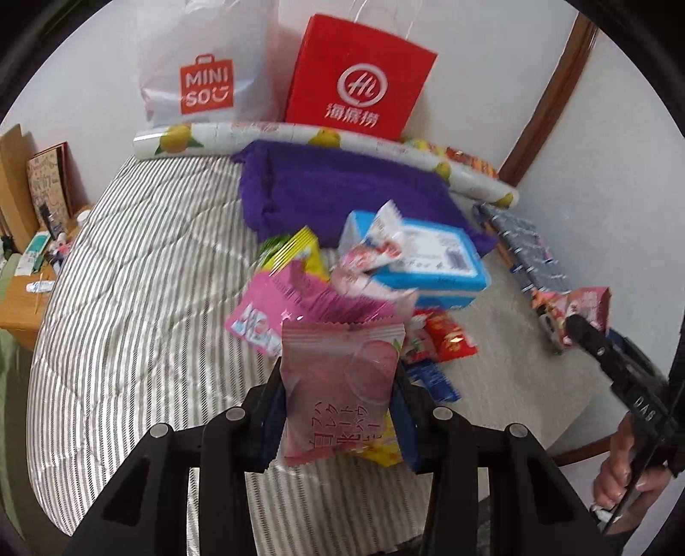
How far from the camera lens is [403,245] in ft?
0.56

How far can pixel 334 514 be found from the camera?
148mm

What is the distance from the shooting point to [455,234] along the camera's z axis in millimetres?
295

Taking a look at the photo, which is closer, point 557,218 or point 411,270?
point 411,270

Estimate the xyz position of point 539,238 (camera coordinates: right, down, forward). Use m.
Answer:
(0.497, -0.143, 0.497)

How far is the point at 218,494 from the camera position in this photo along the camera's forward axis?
0.04 m

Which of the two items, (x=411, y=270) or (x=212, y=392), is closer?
(x=212, y=392)

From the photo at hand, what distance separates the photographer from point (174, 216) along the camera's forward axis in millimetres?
270

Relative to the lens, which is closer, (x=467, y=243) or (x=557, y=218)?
(x=467, y=243)

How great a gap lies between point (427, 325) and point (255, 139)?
14.34 inches

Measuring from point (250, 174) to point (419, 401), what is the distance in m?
0.31

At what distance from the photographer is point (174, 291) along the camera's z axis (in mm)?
217

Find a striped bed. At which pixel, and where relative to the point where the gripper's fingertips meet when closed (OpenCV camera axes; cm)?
(129,300), offset (-20.2, -3.2, 6.5)

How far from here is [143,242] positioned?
0.771 feet

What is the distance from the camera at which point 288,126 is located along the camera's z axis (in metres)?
0.35

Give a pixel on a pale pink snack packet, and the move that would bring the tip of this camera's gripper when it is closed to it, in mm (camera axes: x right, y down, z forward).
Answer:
[338,385], offset (1, 0, -31)

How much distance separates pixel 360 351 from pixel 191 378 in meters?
0.16

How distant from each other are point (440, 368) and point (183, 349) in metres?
0.24

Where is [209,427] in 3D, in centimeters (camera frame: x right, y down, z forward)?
(-3.9, 3.9, 6.6)

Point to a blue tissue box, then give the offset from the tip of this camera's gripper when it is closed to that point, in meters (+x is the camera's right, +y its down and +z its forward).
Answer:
(428, 265), offset (0.089, -0.065, 0.114)
